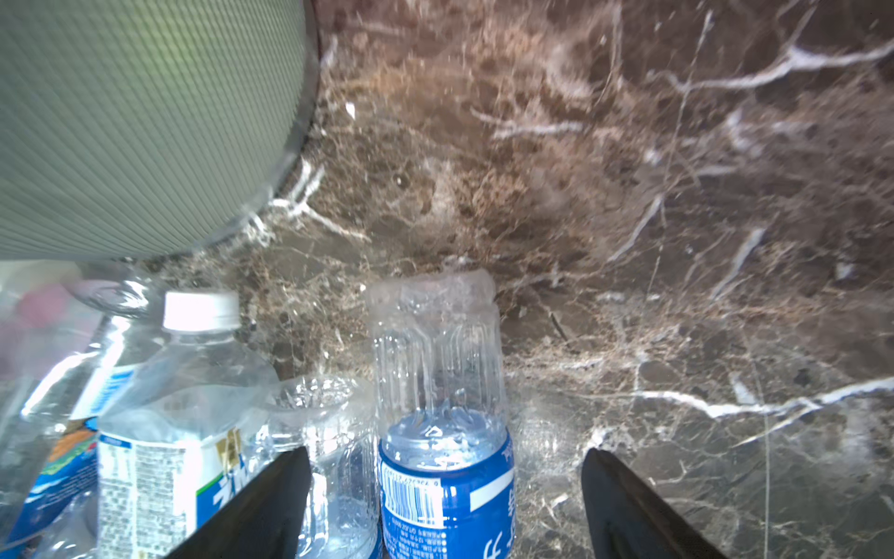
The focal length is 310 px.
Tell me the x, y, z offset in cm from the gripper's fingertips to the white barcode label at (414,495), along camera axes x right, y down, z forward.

-1.0, 2.8, 3.3

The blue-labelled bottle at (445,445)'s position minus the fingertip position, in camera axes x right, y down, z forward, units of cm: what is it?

0.2, 1.0, 3.7

